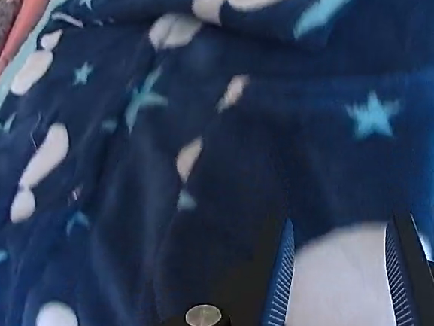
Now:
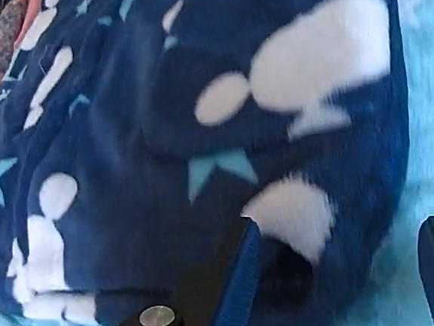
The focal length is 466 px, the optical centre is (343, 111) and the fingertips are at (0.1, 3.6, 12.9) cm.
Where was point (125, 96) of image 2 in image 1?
[132, 237]
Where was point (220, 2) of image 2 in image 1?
[246, 171]
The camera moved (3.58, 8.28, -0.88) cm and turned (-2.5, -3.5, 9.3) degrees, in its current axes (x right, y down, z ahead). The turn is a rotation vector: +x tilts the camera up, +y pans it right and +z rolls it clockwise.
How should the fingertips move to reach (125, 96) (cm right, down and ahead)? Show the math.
Match in image 1: (132, 237)
Lens distortion: too large to triangulate
Depth ≈ 24.2 cm
Right of the camera ≈ -12.2 cm
Down from the camera ≈ -0.9 cm
From the fingertips = (right, down, depth) - fingertips = (-12.2, -0.9, 24.2) - (0.1, 3.6, 12.9) = (-12.3, -4.5, 11.3) cm
Between the fingers? no
